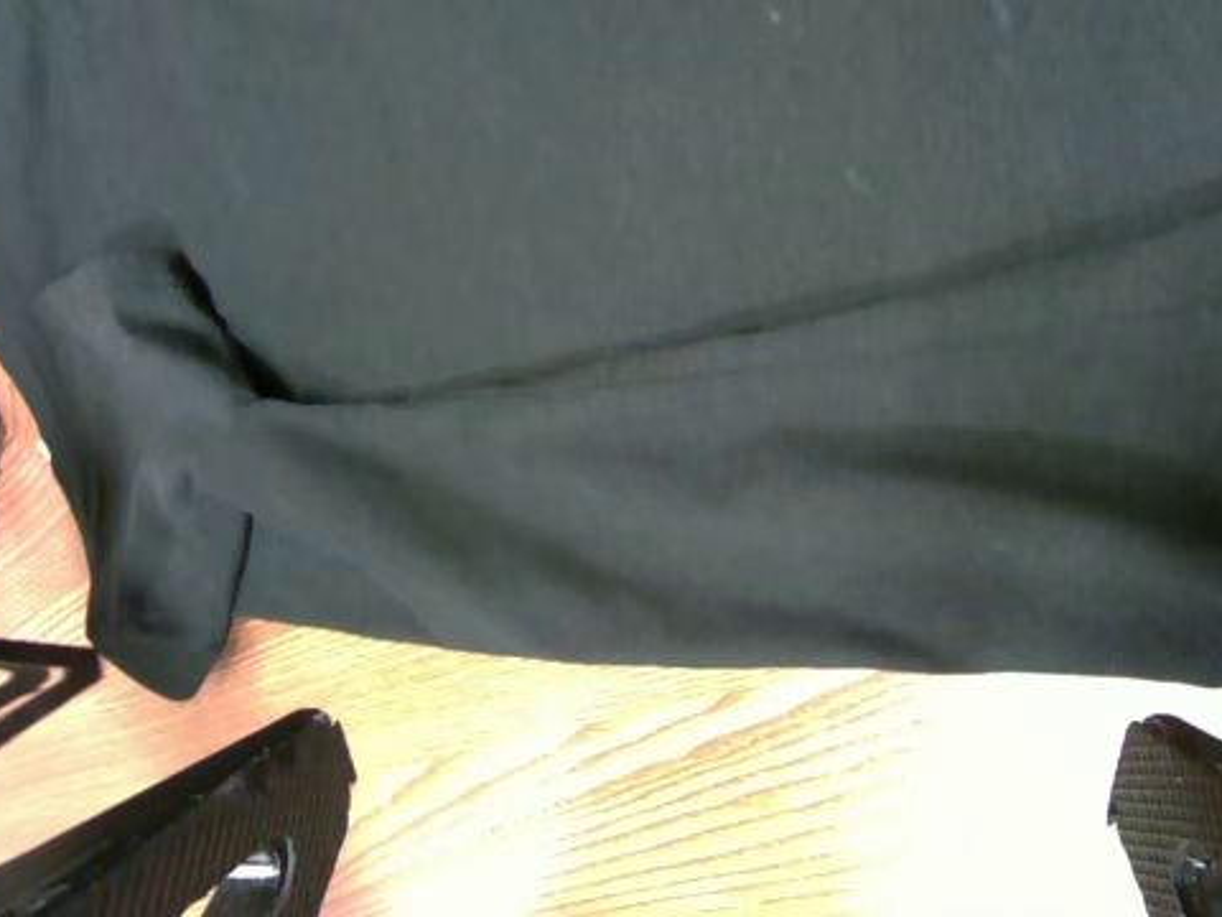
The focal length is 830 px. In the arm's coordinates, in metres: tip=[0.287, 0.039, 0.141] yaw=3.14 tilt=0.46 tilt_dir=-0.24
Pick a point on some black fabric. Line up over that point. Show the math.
Black fabric: pixel (899, 334)
Spot straight below the gripper: (978, 426)
Error right in the picture: about -0.023 m
Error up in the picture: about 0.022 m
Picture right, in the arm's axes = (cos(yaw), sin(yaw)) = (cos(3.14), sin(3.14)) = (-1.000, 0.002)
Picture up, in the arm's axes = (-sin(yaw), cos(yaw)) = (-0.002, -1.000)
Move = error right * picture right + error up * picture up = -0.023 * (-1.000, 0.002) + 0.022 * (-0.002, -1.000) = (0.023, -0.022) m
Goal = tip + move = (0.287, 0.039) + (0.023, -0.022) = (0.310, 0.017) m
Distance to move = sqrt(0.023^2 + (-0.022)^2) = 0.032 m
Already lined up (within 0.02 m)? 0.032 >= 0.02, so no
